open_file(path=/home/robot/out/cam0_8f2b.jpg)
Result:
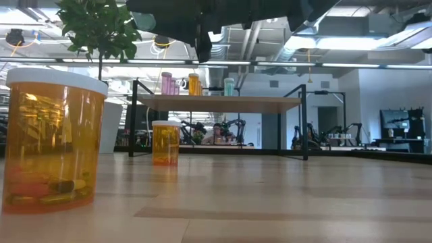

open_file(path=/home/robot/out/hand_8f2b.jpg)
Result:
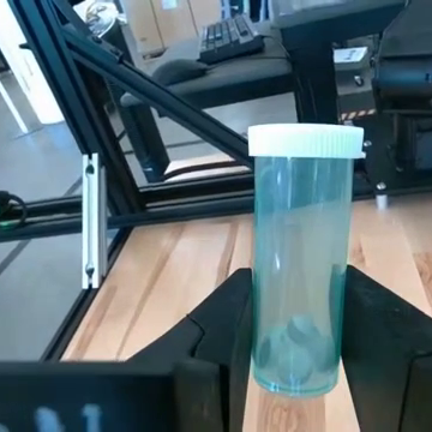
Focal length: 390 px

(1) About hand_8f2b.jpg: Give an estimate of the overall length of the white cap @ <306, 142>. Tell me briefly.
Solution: Physically, the white cap @ <306, 142> is about 25 millimetres in length.
